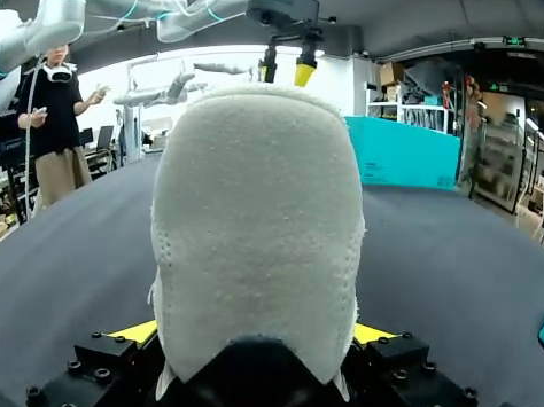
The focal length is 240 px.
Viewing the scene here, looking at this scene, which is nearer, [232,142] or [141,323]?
[232,142]

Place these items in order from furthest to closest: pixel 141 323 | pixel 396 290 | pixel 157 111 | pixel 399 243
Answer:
pixel 157 111 > pixel 399 243 > pixel 396 290 > pixel 141 323

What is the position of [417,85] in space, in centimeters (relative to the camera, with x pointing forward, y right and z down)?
(287.5, 221.5, -186.7)

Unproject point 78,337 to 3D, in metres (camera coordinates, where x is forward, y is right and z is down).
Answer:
(0.099, -0.124, 0.082)

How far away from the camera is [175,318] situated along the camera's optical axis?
6.1 cm

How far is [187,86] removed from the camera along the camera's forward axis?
1.581 m

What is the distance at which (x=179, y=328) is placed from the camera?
6.1cm

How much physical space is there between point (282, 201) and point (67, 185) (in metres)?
1.491

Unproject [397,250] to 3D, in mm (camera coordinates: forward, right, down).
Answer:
(218, 128, 44)

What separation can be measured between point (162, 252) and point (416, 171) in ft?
1.749

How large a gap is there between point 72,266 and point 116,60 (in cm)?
561.2

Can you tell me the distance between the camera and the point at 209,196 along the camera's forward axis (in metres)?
0.063

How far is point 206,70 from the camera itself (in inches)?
57.50

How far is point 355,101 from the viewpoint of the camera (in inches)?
182.97

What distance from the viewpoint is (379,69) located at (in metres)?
4.438

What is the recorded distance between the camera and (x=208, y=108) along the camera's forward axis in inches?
2.49

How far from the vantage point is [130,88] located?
1621mm

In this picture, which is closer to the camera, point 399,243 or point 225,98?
point 225,98

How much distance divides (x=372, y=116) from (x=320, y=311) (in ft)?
17.641

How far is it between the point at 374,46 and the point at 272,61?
518.1 cm

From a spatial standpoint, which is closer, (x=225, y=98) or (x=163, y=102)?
(x=225, y=98)

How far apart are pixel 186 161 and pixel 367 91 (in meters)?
5.528

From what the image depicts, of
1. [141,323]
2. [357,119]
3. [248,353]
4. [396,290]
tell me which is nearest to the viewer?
[248,353]
